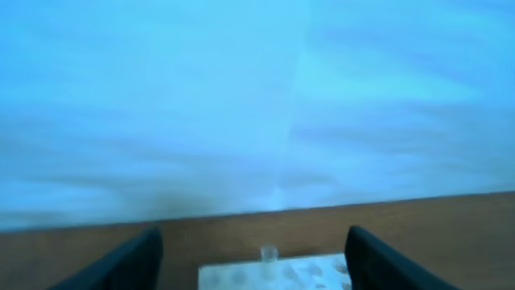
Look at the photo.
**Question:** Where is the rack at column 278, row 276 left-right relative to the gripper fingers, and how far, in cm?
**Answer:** right by 2.1

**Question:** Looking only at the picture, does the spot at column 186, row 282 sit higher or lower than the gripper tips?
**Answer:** lower

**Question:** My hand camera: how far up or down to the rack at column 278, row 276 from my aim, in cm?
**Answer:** down by 18.4

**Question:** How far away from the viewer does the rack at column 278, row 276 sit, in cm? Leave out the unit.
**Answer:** 28.8

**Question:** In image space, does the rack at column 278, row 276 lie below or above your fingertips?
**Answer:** below

